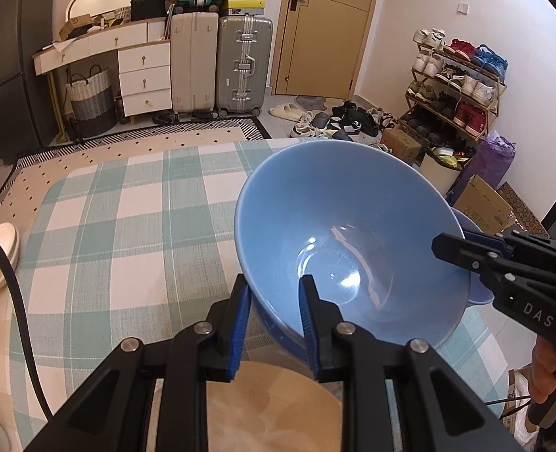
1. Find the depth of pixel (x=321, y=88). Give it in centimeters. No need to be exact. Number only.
275
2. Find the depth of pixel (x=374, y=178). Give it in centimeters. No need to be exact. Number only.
25
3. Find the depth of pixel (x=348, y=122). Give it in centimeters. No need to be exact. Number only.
210
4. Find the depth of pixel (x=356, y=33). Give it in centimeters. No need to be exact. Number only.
225
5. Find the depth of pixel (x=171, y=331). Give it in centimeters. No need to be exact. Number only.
31
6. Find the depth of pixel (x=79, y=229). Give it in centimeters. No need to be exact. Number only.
39
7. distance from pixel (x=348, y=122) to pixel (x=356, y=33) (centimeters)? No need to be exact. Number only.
148
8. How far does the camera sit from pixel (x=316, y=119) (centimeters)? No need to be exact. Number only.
205
